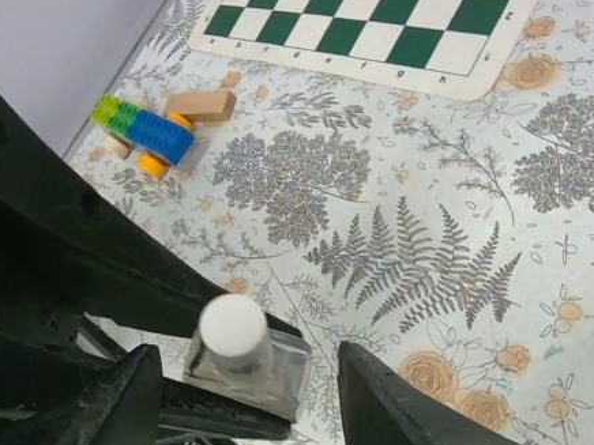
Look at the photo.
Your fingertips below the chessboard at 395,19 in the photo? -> Yes.
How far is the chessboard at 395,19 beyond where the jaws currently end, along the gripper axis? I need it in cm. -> 41.3 centimetres more.
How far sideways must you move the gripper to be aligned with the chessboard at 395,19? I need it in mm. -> 124 millimetres right or so.
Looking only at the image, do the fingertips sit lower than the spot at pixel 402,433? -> No.
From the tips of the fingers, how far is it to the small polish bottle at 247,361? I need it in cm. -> About 0.8 centimetres from the small polish bottle at 247,361.
